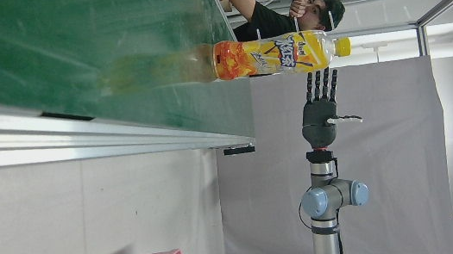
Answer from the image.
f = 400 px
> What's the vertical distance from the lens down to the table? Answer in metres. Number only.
0.099
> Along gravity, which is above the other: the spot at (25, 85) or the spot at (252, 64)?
spot at (252, 64)
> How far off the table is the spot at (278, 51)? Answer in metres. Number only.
0.105
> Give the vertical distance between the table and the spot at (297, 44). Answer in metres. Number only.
0.137
